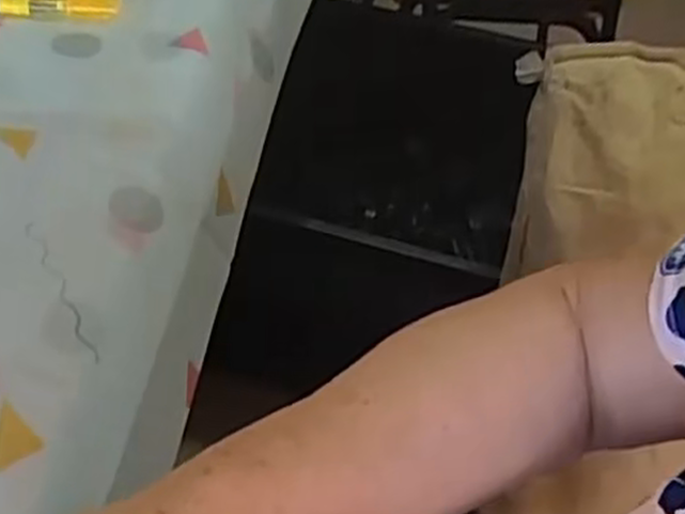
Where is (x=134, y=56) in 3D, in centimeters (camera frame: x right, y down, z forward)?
(-13.5, -12.6, 55.1)

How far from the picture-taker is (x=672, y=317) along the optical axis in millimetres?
307

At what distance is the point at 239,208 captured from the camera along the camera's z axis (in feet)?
1.750

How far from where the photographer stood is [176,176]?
0.504 m

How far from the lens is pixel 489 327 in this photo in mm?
348

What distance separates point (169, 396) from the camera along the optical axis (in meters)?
0.406

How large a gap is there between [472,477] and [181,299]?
19.8 centimetres

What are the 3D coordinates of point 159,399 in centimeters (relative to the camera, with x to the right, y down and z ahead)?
(-8.9, 6.9, 39.8)

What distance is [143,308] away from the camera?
43.0cm

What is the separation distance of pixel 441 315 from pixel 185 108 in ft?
0.873

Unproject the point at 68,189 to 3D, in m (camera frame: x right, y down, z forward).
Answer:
(-0.150, -0.036, 0.456)

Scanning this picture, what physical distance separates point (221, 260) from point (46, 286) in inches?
4.59

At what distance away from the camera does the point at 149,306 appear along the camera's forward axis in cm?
43.4

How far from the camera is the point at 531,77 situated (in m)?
0.712

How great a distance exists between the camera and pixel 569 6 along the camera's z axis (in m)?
1.154
